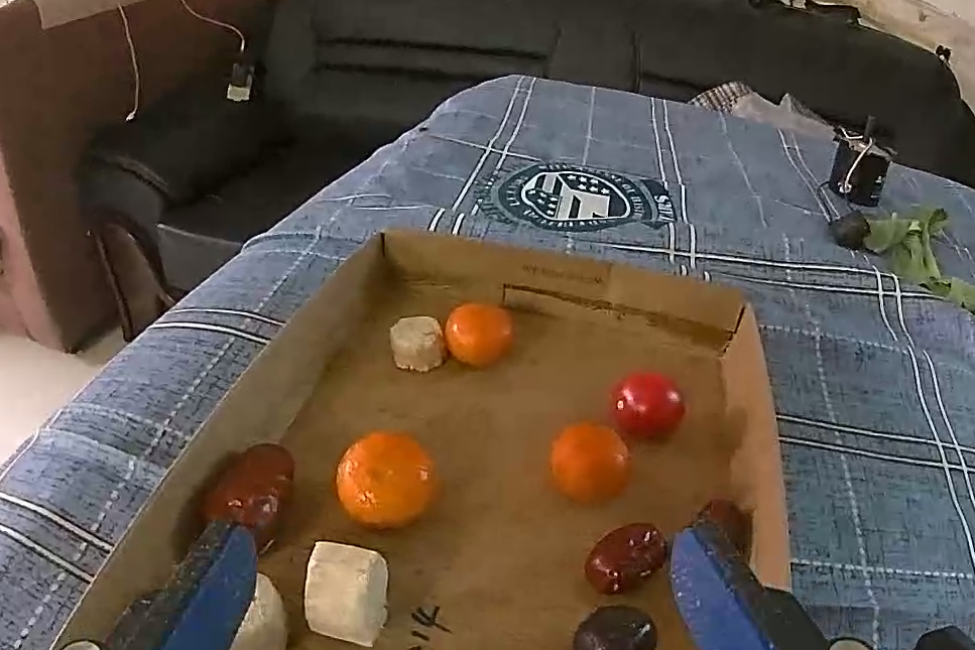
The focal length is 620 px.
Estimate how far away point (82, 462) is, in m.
0.229
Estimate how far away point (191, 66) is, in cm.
136.9
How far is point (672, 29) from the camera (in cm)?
117.8
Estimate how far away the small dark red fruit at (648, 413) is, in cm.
26.3
